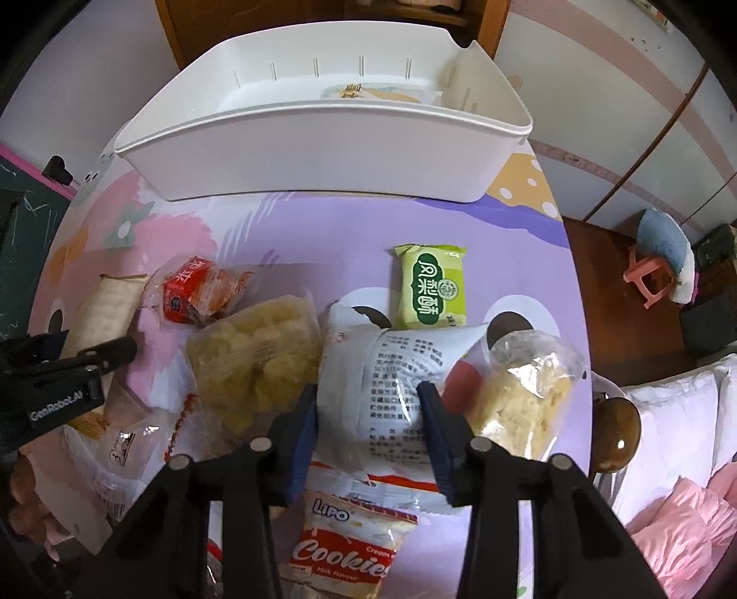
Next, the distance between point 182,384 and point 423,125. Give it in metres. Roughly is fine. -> Roughly 0.22 m.
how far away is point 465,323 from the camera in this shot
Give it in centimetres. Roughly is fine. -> Roughly 16 cm.
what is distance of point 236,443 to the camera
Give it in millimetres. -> Roughly 134 mm.
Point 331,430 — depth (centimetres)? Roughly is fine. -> Roughly 10 cm.
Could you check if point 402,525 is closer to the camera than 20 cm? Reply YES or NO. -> YES.
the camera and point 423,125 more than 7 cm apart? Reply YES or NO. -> YES.
